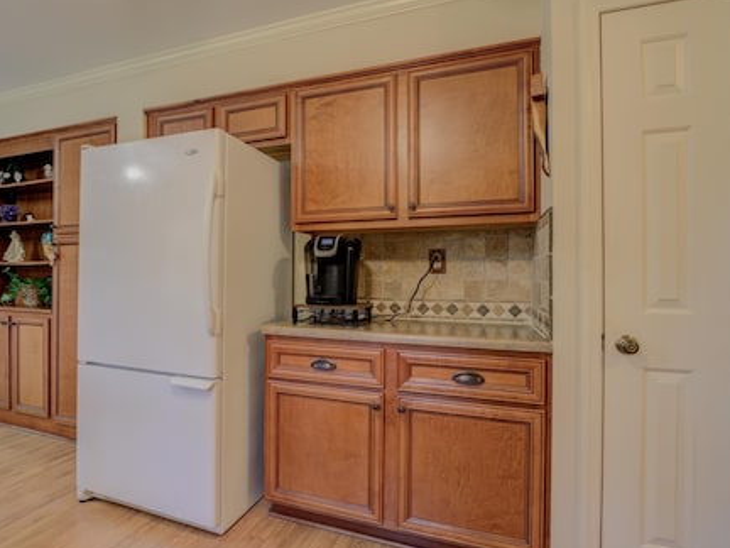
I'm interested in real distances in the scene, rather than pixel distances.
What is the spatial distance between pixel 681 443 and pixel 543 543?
57cm

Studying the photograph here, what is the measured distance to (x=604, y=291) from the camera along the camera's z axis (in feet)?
5.36

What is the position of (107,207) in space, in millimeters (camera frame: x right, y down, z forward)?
(-1237, -320, 1904)

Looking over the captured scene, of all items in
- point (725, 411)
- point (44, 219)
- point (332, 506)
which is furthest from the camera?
point (44, 219)

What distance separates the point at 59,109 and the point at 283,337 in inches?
97.9

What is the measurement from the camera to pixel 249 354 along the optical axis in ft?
6.58

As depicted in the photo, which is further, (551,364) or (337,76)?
(337,76)

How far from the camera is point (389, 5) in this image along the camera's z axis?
7.23 feet

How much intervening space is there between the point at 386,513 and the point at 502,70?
6.26 feet

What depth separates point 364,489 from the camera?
72.6 inches

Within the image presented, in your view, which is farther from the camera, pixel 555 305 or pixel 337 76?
pixel 337 76

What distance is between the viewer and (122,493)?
1.90 m

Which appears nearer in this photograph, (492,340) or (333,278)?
(492,340)

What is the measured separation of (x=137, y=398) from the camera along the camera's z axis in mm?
1859

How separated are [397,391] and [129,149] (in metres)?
1.62

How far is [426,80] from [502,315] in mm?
1158

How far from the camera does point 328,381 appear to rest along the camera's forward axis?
1.89 metres

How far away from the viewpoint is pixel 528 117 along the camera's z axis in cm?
192

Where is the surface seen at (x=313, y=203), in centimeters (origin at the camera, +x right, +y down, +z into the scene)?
(-27, -35, 214)

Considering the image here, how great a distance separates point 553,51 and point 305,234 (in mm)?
1403

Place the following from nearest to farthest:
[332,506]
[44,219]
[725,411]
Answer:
[725,411]
[332,506]
[44,219]

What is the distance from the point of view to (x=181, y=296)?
70.1 inches

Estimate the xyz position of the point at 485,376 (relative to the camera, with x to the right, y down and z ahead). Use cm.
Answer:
(43, 38, 174)
